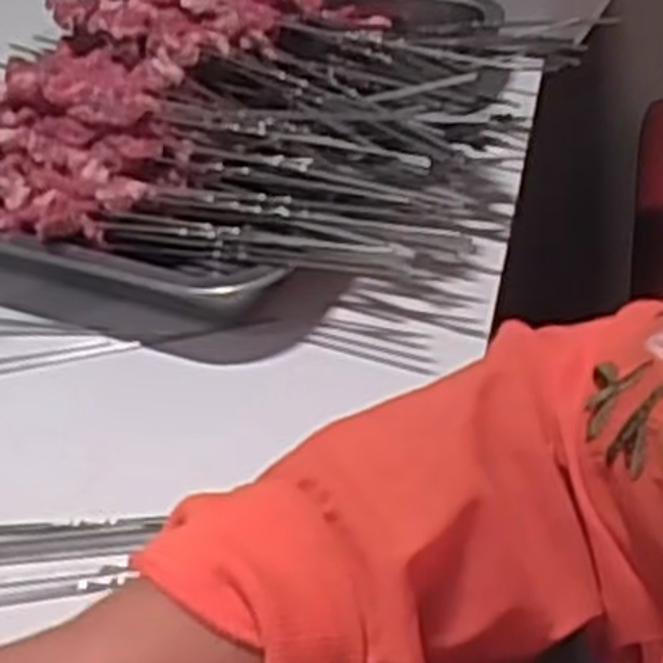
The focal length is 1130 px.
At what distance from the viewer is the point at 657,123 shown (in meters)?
1.476

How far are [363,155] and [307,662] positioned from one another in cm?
29.4

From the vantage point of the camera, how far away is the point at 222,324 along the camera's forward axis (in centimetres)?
55.0

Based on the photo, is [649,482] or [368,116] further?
[368,116]

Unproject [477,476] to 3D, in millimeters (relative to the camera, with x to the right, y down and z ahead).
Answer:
(45, 44, 350)

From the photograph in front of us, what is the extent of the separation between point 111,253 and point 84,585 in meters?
0.168

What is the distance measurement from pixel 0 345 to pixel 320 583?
285mm

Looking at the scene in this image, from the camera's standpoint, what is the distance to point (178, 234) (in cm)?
53.9

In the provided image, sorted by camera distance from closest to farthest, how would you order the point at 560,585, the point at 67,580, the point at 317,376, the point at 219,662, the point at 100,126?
the point at 219,662 < the point at 560,585 < the point at 67,580 < the point at 317,376 < the point at 100,126

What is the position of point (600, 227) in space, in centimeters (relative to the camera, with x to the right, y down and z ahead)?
(40.6, -15.7, 168.8)

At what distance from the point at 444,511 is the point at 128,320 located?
0.259 m

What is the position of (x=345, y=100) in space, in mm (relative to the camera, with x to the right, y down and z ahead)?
(7, -119, 577)

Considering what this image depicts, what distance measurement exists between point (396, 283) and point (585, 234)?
1190mm

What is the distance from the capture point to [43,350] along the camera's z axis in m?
0.550

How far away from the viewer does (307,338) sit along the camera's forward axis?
21.14 inches

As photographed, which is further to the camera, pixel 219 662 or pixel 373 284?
pixel 373 284

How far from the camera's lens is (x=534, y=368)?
37.7 centimetres

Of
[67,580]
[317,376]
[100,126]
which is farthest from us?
[100,126]

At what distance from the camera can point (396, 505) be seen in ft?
1.130

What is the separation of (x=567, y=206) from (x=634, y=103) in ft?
0.736

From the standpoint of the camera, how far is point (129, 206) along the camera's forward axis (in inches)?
21.86

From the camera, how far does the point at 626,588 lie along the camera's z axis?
36.1 cm

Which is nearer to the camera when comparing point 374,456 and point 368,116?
point 374,456
